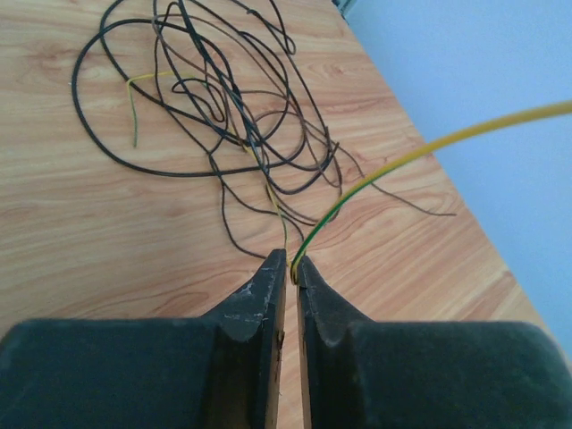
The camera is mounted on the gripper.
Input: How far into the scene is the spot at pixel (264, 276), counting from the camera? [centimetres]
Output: approximately 11.3 cm
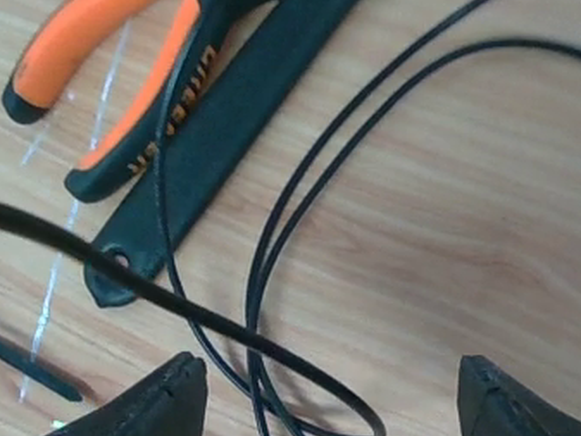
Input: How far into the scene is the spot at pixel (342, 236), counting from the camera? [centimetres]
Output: approximately 19.4 cm
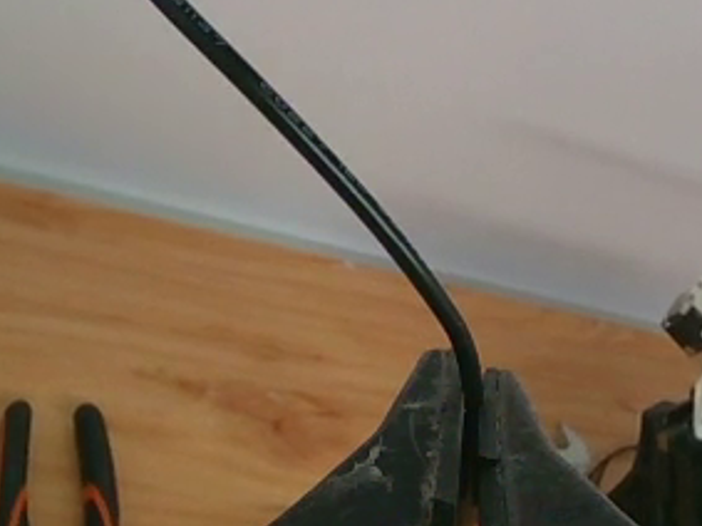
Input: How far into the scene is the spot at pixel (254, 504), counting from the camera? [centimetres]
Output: approximately 55.6 cm
